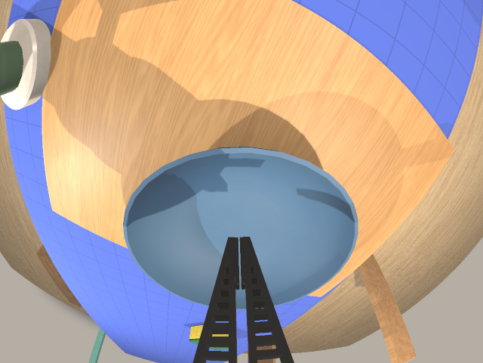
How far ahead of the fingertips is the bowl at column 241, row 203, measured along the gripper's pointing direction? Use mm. 43 mm.
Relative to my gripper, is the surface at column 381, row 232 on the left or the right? Right.
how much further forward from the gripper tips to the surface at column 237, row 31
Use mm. 51 mm.
